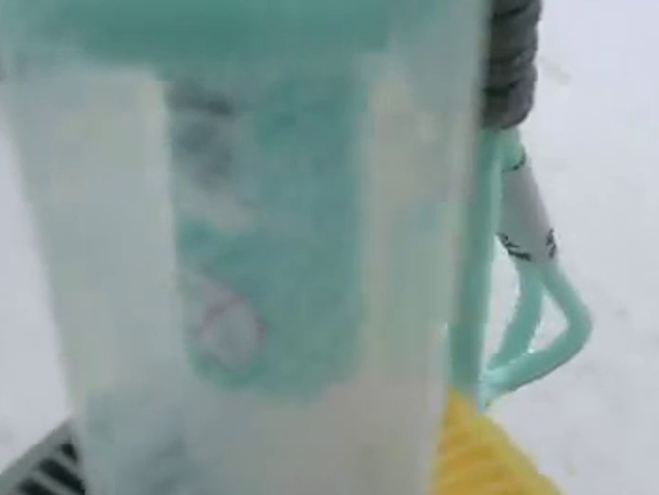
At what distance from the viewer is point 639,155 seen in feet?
1.224

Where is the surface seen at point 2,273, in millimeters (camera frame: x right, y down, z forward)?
(-134, 11, 344)

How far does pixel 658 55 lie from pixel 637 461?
0.232 meters

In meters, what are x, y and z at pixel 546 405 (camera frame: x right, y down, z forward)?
(0.070, 0.051, 0.287)

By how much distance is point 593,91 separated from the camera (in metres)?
0.409

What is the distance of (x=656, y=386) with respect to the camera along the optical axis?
29.2 centimetres

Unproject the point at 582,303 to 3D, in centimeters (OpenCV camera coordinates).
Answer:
(8.9, 1.9, 31.2)

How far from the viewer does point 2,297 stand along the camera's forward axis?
334 millimetres

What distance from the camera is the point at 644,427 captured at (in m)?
0.280

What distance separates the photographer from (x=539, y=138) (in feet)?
1.267

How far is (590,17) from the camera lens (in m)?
0.456

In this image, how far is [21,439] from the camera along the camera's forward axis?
0.283 meters

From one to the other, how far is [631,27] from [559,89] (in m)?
0.069

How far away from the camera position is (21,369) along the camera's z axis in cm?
30.6
